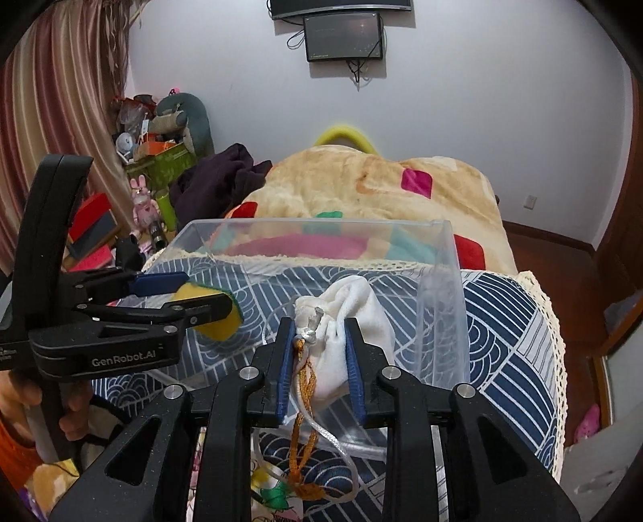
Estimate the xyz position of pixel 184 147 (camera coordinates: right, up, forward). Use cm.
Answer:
(-84.6, 77.8, 132.1)

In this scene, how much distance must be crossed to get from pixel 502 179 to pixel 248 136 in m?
1.640

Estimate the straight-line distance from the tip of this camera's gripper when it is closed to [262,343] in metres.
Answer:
0.096

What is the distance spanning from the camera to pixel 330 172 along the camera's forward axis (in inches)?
25.12

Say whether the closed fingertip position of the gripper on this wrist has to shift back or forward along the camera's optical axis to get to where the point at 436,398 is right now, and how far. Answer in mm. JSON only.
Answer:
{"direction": "back", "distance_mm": 64}

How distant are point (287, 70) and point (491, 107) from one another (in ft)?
3.795

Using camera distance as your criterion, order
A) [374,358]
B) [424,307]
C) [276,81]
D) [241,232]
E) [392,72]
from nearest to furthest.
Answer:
[374,358], [424,307], [241,232], [392,72], [276,81]

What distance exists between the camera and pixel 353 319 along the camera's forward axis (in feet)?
0.372

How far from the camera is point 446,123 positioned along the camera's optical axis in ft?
3.460

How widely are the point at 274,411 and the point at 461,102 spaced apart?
1498mm

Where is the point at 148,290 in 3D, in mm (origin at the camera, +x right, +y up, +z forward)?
(-136, -19, 170)

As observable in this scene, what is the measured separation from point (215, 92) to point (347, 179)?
4.356ft

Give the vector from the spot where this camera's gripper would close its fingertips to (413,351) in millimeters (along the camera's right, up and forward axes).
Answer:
(77, -31, 49)

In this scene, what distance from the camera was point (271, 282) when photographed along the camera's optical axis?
262 millimetres

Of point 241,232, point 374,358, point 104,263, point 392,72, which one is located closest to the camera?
point 374,358

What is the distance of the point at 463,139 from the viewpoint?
1.078 m

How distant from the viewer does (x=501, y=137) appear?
0.964 m

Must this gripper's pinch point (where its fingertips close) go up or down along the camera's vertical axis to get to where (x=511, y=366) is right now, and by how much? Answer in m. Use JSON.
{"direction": "down", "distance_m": 0.038}

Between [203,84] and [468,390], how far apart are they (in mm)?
1868

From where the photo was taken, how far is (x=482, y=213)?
0.531 meters

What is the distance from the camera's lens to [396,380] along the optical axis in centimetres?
7.1

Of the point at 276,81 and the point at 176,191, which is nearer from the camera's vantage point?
the point at 176,191

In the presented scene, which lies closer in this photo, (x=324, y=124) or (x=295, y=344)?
(x=295, y=344)

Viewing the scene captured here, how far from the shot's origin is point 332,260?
24.4 cm

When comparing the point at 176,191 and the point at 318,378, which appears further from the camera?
the point at 176,191

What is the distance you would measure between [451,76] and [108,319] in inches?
59.64

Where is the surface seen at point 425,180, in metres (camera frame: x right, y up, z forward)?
(0.289, 0.226, 0.575)
